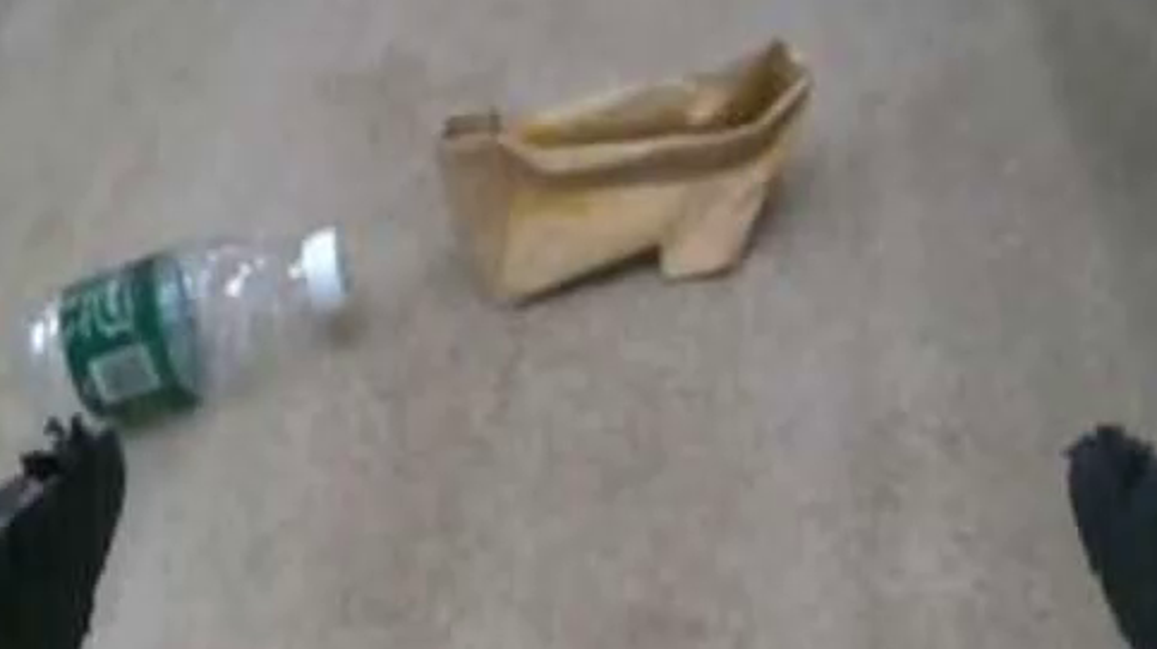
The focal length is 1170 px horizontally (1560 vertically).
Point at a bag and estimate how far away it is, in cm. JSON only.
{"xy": [624, 183], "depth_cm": 59.4}
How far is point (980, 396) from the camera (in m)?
0.50
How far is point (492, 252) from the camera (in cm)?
61.1
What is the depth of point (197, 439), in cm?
62.5
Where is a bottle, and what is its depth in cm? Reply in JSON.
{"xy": [180, 324], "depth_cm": 61.6}
